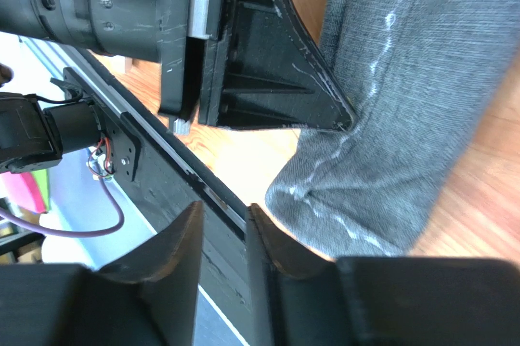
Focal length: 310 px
The cloth @ [419, 53] lies roughly 11.5 centimetres from the fingertips.
